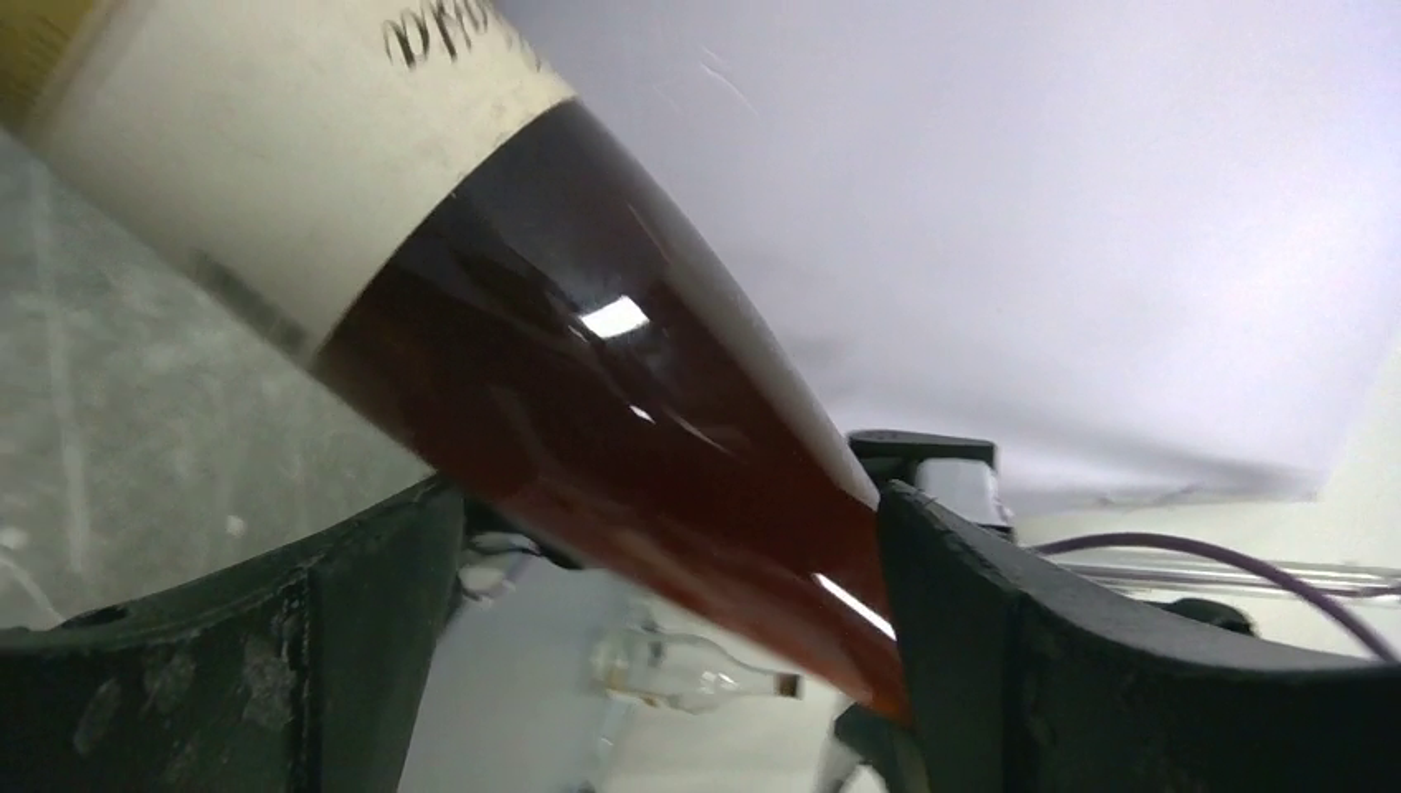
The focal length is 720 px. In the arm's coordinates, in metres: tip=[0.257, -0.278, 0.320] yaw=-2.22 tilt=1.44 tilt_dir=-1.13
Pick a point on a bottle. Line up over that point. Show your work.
Bottle: pixel (342, 149)
Going straight down, the gripper lands at: (669, 484)
Offset right in the image ≈ -0.065 m
Offset up in the image ≈ 0.045 m
Image right, in the arm's axes = (cos(yaw), sin(yaw)) = (cos(-2.22), sin(-2.22)) = (-0.605, -0.797)
Image up, in the arm's axes = (-sin(yaw), cos(yaw)) = (0.797, -0.605)
Move = offset right · image right + offset up · image up = -0.065 · (-0.605, -0.797) + 0.045 · (0.797, -0.605) = (0.075, 0.025) m
New position = tip + move = (0.257, -0.278) + (0.075, 0.025) = (0.332, -0.253) m
Distance to move = √(0.075² + 0.025²) = 0.079 m
Lined up to begin with (within 0.02 m)? 0.079 ≥ 0.02, so no
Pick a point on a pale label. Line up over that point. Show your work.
Pale label: pixel (270, 124)
Going straight down, the gripper lands at: (669, 484)
Offset right in the image ≈ -0.071 m
Offset up in the image ≈ 0.046 m
Image right, in the arm's axes = (cos(yaw), sin(yaw)) = (cos(-2.22), sin(-2.22)) = (-0.605, -0.797)
Image up, in the arm's axes = (-sin(yaw), cos(yaw)) = (0.797, -0.605)
Move = offset right · image right + offset up · image up = -0.071 · (-0.605, -0.797) + 0.046 · (0.797, -0.605) = (0.080, 0.029) m
New position = tip + move = (0.257, -0.278) + (0.080, 0.029) = (0.337, -0.249) m
Distance to move = √(0.080² + 0.029²) = 0.085 m
Lined up to begin with (within 0.02 m)? 0.085 ≥ 0.02, so no
